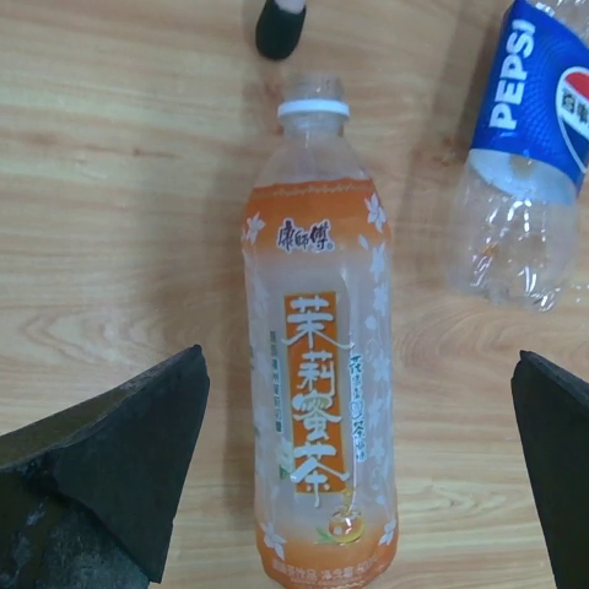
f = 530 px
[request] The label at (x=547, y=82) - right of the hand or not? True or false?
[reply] true
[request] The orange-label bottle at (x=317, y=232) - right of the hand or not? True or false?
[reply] false
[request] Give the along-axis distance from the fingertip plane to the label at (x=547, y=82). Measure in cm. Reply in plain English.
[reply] The gripper's remaining advance to be level with the label at (x=547, y=82) is 15.6 cm.
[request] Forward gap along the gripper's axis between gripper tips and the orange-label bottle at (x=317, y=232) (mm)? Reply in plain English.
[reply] In the pointing direction, the distance still to close between the jaws and the orange-label bottle at (x=317, y=232) is 66 mm.
